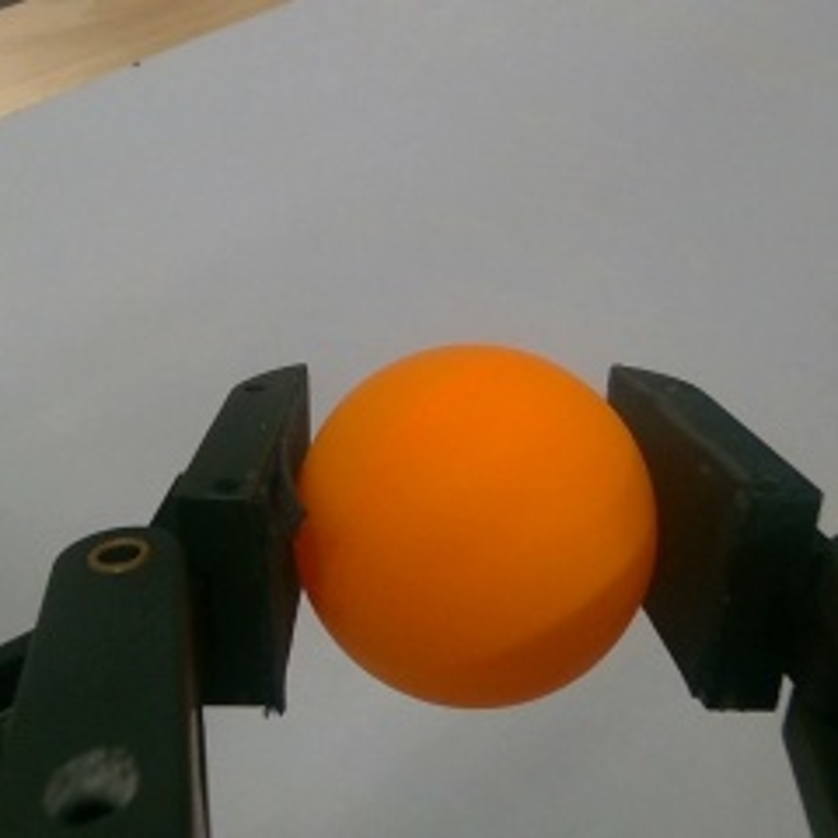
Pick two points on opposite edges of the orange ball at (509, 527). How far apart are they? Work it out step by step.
Physical span ≈ 4.0 cm
Edges: (305, 527), (654, 527)
Span in the image = 654 − 305 = 349 px
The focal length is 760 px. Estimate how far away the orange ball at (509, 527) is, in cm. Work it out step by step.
Depth = focal length × physical span ÷ span in the image = 760 × 4.0 ÷ 349 = 8.7 cm
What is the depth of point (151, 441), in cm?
25.0
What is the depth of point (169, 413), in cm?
25.6
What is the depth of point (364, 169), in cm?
32.6
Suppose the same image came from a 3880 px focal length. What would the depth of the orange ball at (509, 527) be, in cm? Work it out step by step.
Depth = focal length × physical span ÷ span in the image = 3880 × 4.0 ÷ 349 = 44.5 cm
